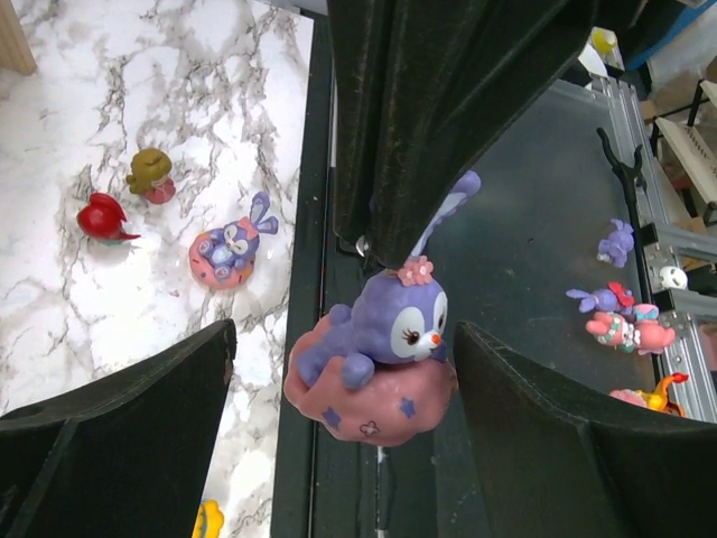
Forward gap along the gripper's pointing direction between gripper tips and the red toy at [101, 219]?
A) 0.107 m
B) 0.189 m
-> B
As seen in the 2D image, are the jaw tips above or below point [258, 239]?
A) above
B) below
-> B
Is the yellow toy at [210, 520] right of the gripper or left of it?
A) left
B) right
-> A
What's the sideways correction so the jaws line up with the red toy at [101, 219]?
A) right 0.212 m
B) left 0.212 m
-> B
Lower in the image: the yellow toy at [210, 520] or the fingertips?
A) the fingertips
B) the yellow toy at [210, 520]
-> B
